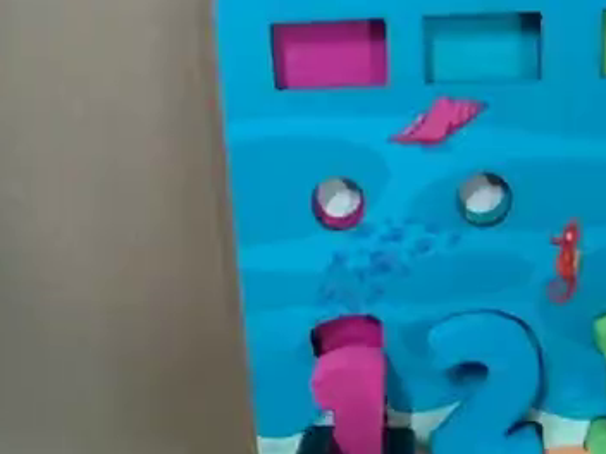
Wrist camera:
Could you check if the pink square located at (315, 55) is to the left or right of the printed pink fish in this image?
Left.
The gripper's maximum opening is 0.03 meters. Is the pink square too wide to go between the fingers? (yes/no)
No.
